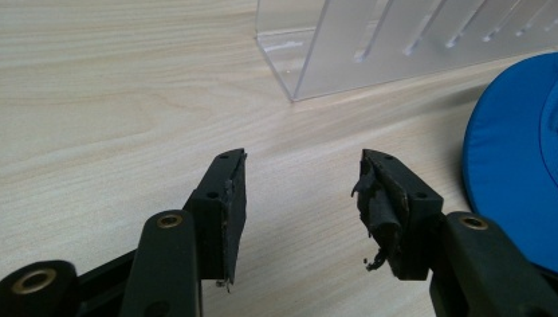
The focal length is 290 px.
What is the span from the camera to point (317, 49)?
153mm

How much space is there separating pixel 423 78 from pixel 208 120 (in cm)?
16.5

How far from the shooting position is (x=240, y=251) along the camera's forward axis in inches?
5.05

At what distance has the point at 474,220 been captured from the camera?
70 millimetres

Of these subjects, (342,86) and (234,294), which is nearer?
(234,294)

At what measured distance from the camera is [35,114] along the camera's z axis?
0.147m

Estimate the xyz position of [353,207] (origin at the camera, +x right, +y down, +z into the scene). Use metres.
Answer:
(0.039, 0.025, 0.151)

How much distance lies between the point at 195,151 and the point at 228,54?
0.082 m

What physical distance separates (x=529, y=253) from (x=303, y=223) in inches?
4.87

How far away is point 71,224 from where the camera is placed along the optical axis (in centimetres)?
12.2

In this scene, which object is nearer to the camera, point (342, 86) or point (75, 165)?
point (75, 165)

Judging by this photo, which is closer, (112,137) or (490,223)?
(490,223)

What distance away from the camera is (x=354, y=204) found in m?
0.151

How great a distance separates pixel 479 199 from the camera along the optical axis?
166 mm

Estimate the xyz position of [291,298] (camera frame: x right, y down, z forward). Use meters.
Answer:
(0.005, 0.059, 0.122)

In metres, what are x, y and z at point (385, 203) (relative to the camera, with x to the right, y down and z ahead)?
(0.031, 0.013, 0.084)

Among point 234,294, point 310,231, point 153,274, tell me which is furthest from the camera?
point 310,231

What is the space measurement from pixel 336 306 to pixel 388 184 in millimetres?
67

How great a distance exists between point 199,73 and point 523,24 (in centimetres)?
24.2

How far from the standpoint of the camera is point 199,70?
0.186 m

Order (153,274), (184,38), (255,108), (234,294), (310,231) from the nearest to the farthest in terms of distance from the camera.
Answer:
1. (153,274)
2. (234,294)
3. (310,231)
4. (255,108)
5. (184,38)

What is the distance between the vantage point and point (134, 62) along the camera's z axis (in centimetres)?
17.9

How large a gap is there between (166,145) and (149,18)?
0.112 metres
